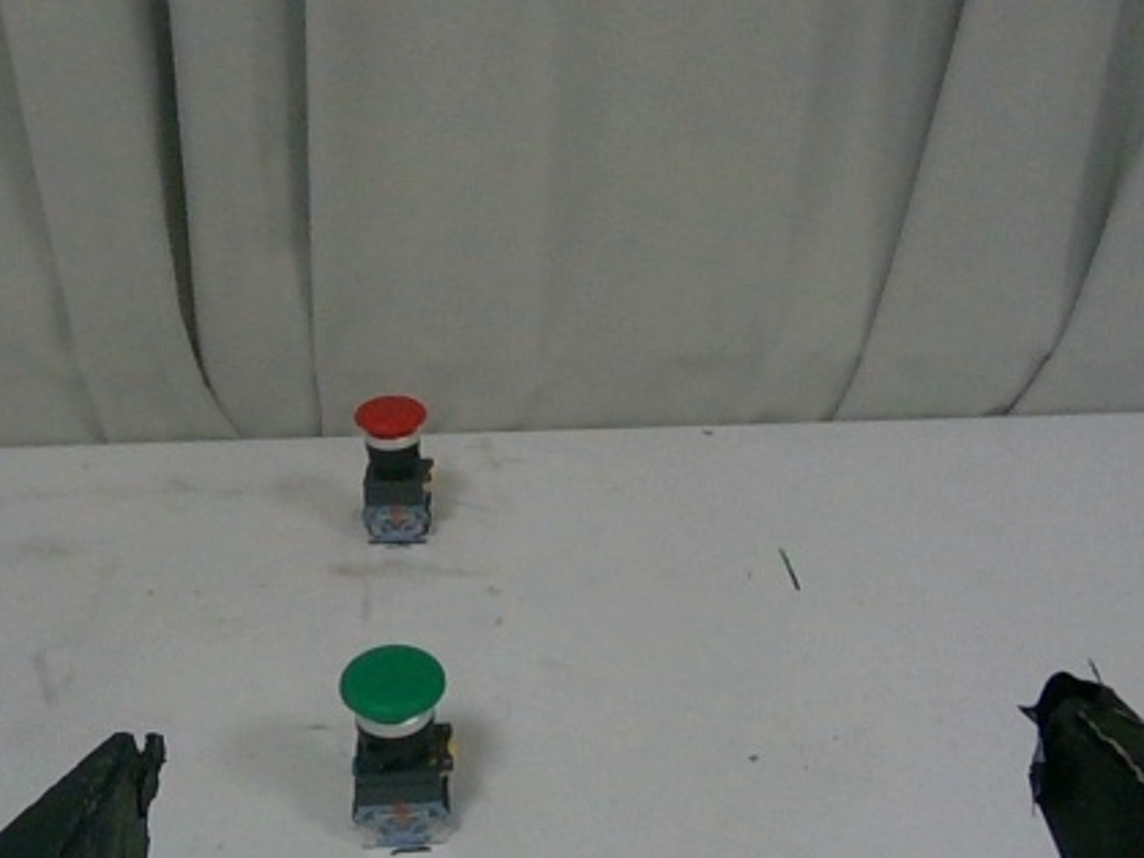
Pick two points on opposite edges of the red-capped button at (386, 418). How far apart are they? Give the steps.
Real span ~ 3.6 cm
Opposite edges: (356, 418), (424, 418)
Apparent span = 424 - 356 = 68 px
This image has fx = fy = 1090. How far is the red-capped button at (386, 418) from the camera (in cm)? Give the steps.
Depth = focal length * real span / apparent span = 1090 * 3.6 / 68 = 57.7 cm
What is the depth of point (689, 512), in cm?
62.7
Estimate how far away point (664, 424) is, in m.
0.713
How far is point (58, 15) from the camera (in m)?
0.540
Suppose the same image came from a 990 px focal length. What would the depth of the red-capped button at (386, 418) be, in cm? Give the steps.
Depth = focal length * real span / apparent span = 990 * 3.6 / 68 = 52.4 cm
